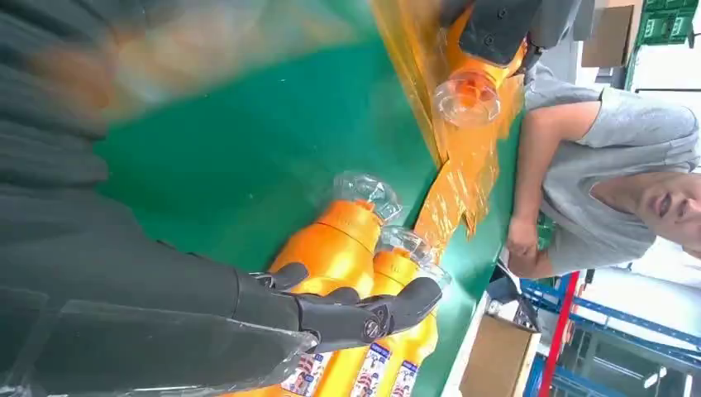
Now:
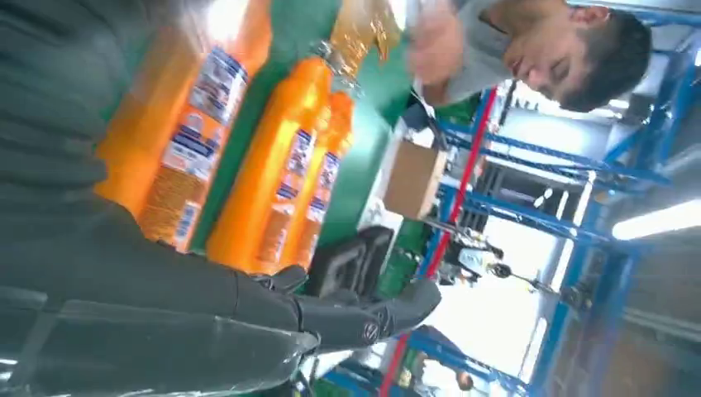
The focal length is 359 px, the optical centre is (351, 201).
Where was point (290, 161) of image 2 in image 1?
[356, 386]
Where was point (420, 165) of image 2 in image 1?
[508, 348]
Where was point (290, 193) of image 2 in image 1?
out of view
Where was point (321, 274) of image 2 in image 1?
out of view
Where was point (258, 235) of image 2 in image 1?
out of view
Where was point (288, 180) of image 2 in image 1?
out of view
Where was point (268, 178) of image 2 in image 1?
out of view
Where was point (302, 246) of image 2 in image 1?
out of view
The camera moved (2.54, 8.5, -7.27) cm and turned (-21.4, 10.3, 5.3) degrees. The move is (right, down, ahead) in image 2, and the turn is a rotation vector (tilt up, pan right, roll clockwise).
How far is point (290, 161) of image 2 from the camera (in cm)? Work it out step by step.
Same point in image 1: (356, 386)
Lens distortion: small
Without the rotation = (356, 386) rotated by (21.4, -10.3, -5.3) degrees = (303, 240)
Parallax in y = 240 - 161 = 79 px
Pixels from centre = 240 - 201 = 39 px
Depth = (focal length × move down - pixels from centre × move ahead) / parallax = (359 × 8.5 - 39 × (-7.27)) / 79 = (3051.5 - (-283.53)) / 79 = 3335.03 / 79 = 42.2 cm
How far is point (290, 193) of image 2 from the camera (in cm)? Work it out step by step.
Same point in image 1: out of view, so can't triangulate
Estimated depth ≈ 43.2 cm
